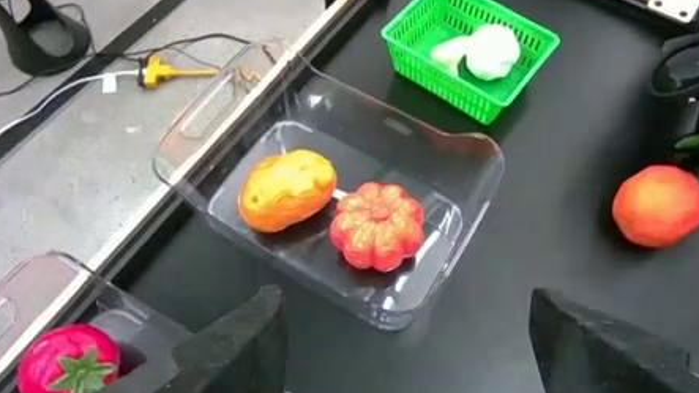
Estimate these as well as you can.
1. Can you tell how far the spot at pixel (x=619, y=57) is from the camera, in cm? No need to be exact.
59 cm
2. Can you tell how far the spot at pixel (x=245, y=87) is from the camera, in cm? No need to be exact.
49 cm
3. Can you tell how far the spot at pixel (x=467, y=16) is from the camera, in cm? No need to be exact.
58 cm
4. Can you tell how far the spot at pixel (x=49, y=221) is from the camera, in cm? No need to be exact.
147 cm
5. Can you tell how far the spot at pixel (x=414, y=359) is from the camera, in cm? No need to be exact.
44 cm
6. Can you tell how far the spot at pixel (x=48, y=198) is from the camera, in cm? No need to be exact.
151 cm
